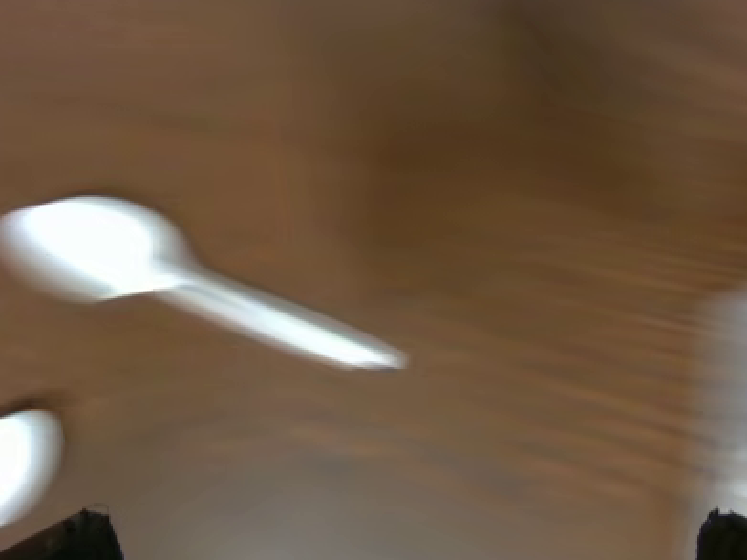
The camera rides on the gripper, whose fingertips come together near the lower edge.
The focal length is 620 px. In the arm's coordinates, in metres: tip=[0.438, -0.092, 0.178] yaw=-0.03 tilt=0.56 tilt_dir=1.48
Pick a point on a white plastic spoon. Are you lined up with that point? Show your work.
White plastic spoon: pixel (88, 247)
Where the gripper would land: (382, 443)
Offset right in the picture: about -0.134 m
Offset up in the picture: about 0.085 m
Picture right, in the arm's axes = (cos(yaw), sin(yaw)) = (cos(-0.03), sin(-0.03)) = (1.000, -0.030)
Picture up, in the arm's axes = (-sin(yaw), cos(yaw)) = (0.030, 1.000)
Move = offset right * picture right + offset up * picture up = -0.134 * (1.000, -0.030) + 0.085 * (0.030, 1.000) = (-0.131, 0.089) m
Target = tip + move = (0.438, -0.092) + (-0.131, 0.089) = (0.307, -0.003) m
Length of the move = sqrt((-0.131)^2 + 0.089^2) = 0.158 m
Lined up (within 0.02 m)? 0.158 >= 0.02, so no
